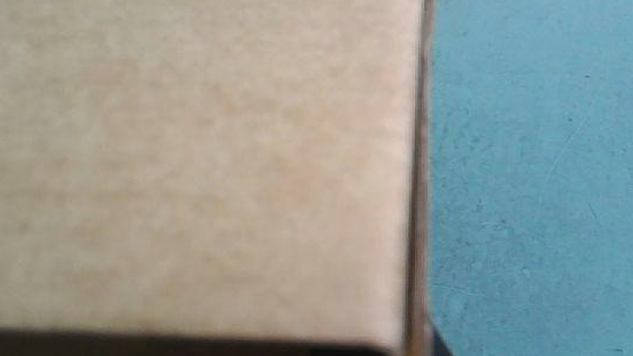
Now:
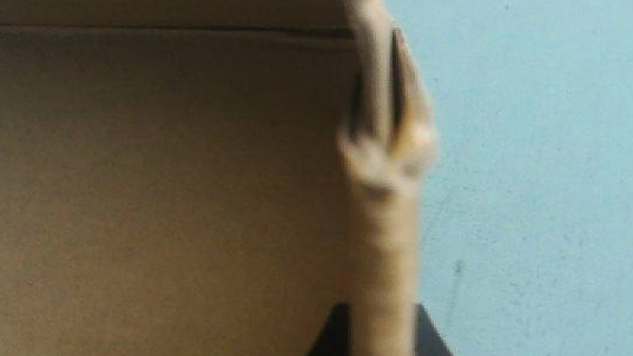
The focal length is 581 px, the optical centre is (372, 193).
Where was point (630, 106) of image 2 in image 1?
out of view
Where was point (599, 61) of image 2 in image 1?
out of view
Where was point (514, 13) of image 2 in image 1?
out of view
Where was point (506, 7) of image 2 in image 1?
out of view
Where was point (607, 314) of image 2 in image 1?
out of view
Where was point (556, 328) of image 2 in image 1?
out of view
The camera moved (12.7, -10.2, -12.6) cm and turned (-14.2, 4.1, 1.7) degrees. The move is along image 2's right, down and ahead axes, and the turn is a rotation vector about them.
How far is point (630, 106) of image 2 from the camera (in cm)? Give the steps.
Match in image 1: out of view, so can't triangulate
Depth: about 45.0 cm
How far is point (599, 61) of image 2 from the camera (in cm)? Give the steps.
Match in image 1: out of view, so can't triangulate
Depth: about 45.9 cm
